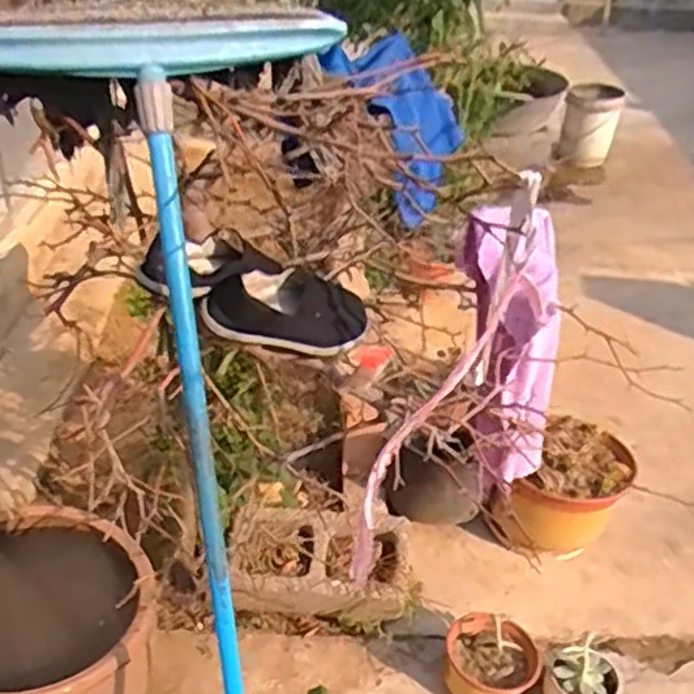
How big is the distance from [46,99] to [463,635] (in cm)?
115.0

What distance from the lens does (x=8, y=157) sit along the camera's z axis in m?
2.205

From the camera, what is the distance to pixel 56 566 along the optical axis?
1.295 metres

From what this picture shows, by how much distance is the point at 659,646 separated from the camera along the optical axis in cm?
165.0

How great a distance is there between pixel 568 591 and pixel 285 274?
1.117 m

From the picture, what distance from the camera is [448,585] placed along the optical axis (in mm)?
1675

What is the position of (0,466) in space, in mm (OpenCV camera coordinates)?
(-831, 288, 1828)

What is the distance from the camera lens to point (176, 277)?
880mm

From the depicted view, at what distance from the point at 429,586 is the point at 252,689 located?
440 mm

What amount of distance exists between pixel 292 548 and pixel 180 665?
0.325 meters

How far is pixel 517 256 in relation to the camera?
0.887 m

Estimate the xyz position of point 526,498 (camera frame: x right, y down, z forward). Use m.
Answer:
(0.383, 0.335, 1.706)

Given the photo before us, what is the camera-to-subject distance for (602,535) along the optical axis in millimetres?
1878

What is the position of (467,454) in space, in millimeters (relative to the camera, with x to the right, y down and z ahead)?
(164, 154, 1094)

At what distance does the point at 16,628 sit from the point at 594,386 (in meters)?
1.865

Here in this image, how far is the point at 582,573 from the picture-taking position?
1.795 m

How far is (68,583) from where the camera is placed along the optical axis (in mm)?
1271
